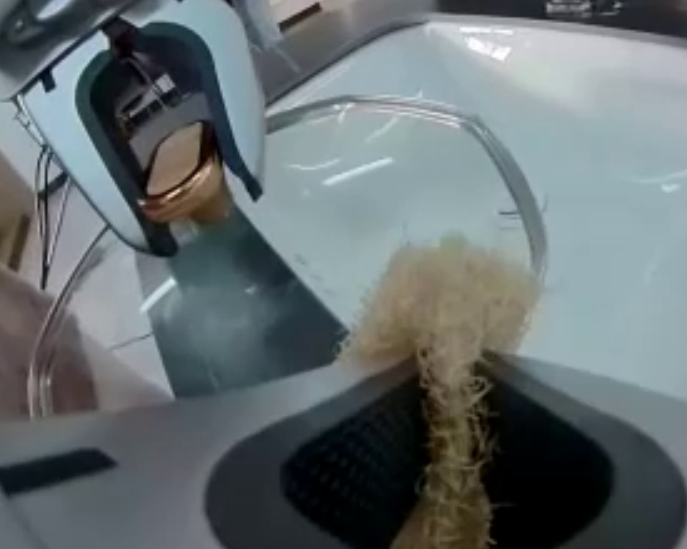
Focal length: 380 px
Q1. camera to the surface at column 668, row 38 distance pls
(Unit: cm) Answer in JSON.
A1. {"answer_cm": 17.1}

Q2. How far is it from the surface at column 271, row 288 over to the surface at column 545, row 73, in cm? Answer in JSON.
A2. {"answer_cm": 27.9}

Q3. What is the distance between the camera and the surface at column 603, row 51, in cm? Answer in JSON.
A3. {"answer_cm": 21.4}

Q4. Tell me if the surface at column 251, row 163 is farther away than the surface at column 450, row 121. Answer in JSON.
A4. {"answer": false}

